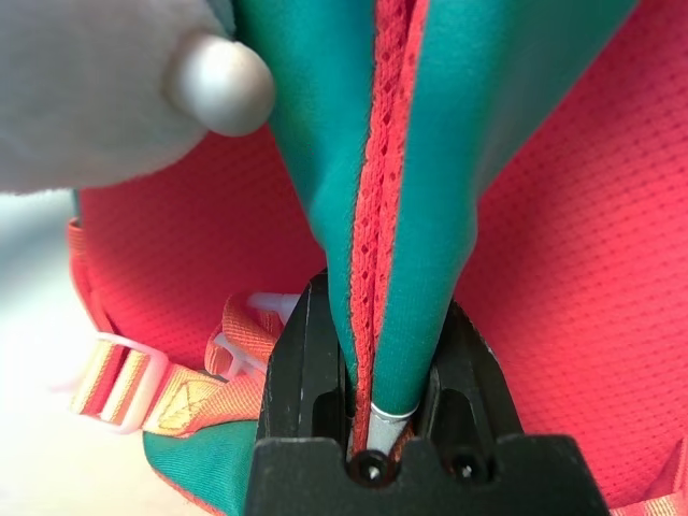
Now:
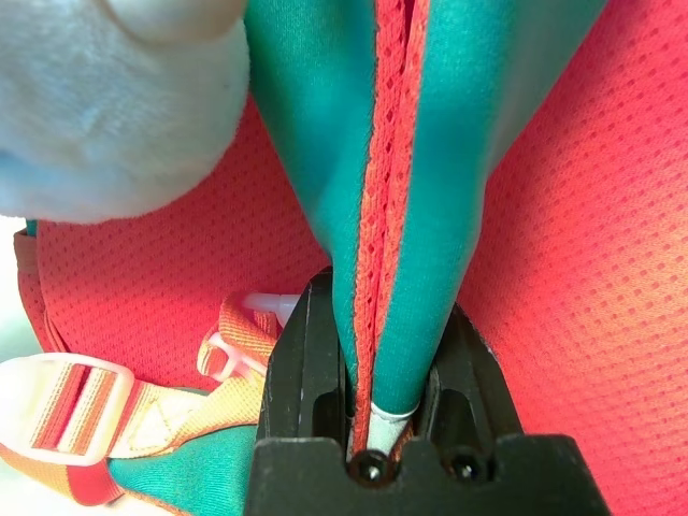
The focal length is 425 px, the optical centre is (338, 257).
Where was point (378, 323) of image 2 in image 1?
moved
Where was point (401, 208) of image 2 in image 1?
moved
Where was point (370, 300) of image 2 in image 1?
moved
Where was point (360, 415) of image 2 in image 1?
moved
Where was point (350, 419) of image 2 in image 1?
moved
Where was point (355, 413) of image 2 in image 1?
moved
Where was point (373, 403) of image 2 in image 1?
moved
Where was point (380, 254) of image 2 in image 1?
moved
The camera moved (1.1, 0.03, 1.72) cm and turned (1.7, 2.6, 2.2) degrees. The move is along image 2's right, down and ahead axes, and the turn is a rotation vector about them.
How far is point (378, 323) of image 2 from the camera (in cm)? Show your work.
In image 1: it moved, so can't triangulate
Depth ≈ 8.0 cm
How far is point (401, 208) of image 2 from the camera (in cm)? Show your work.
In image 1: it moved, so can't triangulate
Depth ≈ 7.0 cm
